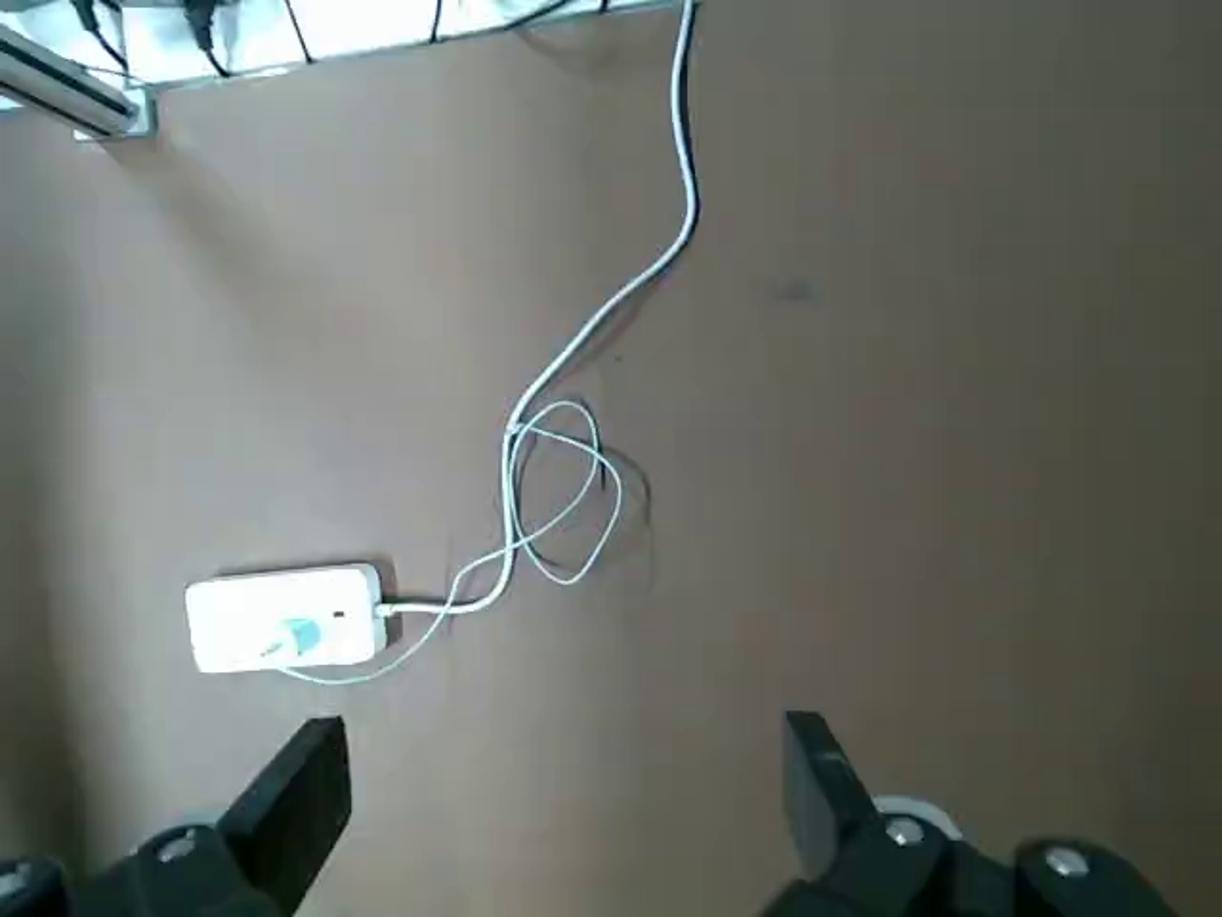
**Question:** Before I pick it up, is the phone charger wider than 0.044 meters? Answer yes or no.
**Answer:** yes

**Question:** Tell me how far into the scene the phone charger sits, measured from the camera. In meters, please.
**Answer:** 0.68

